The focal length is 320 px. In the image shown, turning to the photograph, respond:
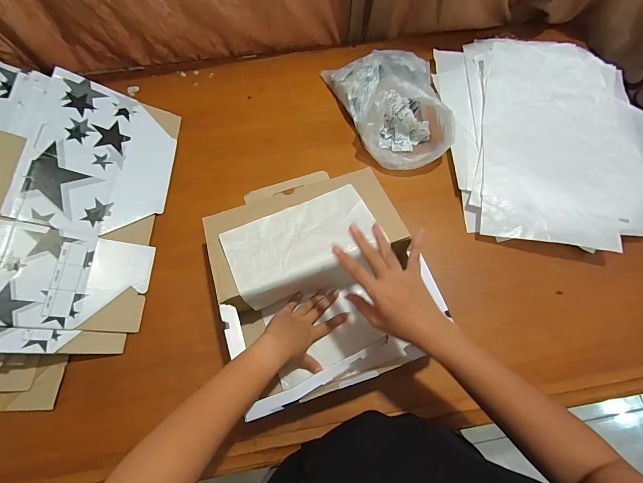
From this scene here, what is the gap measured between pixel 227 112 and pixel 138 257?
0.326m

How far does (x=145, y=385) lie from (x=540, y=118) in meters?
0.813

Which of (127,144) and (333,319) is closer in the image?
(333,319)

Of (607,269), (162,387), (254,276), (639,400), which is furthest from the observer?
(639,400)

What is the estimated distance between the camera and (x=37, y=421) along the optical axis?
457 mm

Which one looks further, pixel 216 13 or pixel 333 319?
pixel 216 13

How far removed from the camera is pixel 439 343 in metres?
0.338

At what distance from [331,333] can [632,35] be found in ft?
3.047

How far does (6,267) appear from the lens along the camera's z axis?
17.24 inches

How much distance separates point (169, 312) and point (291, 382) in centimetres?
22.8

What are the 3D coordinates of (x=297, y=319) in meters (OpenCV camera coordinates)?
(-0.034, 0.111, 0.458)

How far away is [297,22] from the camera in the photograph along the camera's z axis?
0.648 m

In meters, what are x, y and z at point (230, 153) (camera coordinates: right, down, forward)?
(-0.176, -0.170, 0.626)

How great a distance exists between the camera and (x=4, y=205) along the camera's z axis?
1.485 ft

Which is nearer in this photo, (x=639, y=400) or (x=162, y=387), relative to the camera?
(x=162, y=387)

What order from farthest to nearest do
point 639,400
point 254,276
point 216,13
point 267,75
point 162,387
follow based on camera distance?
point 639,400, point 267,75, point 216,13, point 162,387, point 254,276

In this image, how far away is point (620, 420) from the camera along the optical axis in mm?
1102

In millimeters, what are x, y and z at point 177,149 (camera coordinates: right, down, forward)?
(-274, -175, 617)

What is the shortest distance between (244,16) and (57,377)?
684 millimetres

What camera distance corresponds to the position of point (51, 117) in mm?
514

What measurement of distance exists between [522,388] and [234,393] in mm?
290

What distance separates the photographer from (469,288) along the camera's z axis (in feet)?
1.787

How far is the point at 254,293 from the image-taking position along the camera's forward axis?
426 mm
